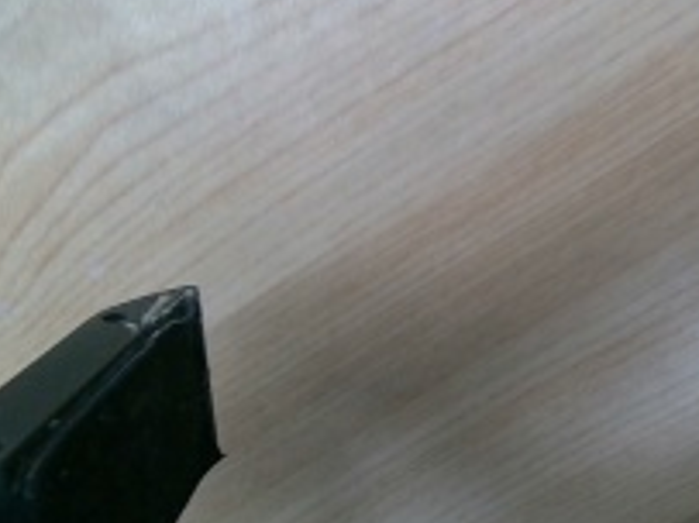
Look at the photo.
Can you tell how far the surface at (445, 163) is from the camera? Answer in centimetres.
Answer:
Around 11 cm
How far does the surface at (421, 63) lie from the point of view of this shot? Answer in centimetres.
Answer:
Around 11 cm
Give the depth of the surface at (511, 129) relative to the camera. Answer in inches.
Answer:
Around 4 in
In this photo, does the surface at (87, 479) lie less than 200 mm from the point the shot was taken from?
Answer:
Yes
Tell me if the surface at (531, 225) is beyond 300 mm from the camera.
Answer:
No
